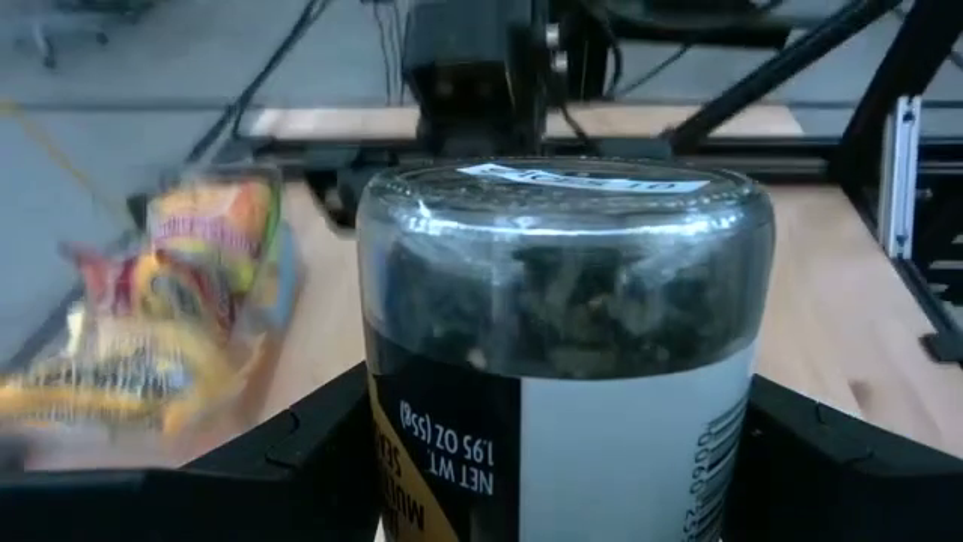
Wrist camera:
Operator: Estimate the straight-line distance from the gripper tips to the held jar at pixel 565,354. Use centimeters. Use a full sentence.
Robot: From the end effector fingertips to the held jar at pixel 565,354 it is 5 centimeters.
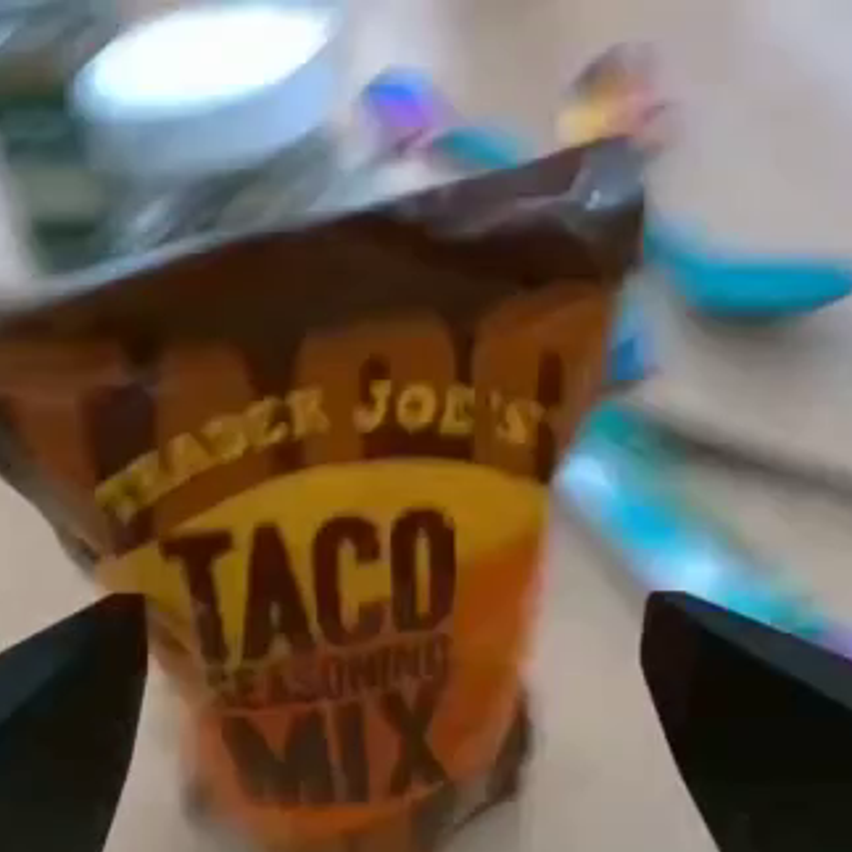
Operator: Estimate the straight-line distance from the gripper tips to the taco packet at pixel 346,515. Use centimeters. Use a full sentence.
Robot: From the end effector fingertips to the taco packet at pixel 346,515 it is 2 centimeters.
